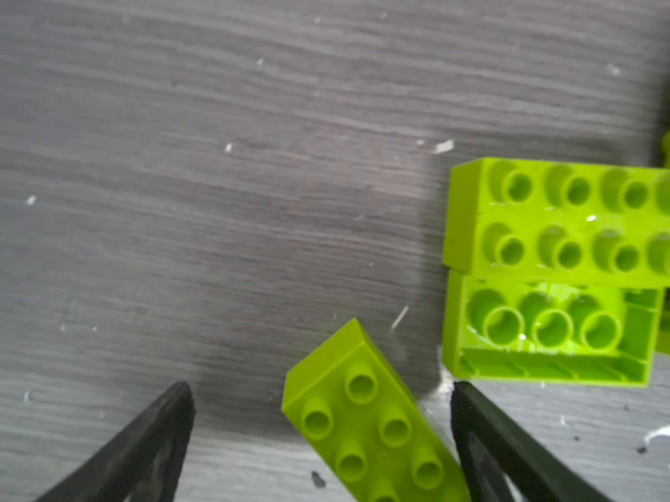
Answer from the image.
### Answer false or true: the green brick at pixel (x=543, y=331) is to the left of the lime green lego at pixel (x=347, y=401).
False

### A mislabeled point sits on the green brick at pixel (x=543, y=331) although it was supposed to mark the lime green lego at pixel (x=347, y=401). Is the mistake an offset to the left or right?
Right

